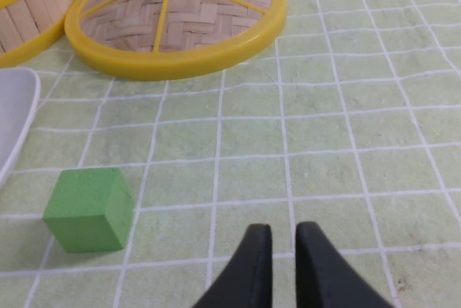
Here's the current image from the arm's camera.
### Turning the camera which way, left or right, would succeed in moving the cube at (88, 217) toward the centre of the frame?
left

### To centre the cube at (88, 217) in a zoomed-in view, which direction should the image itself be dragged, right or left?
right

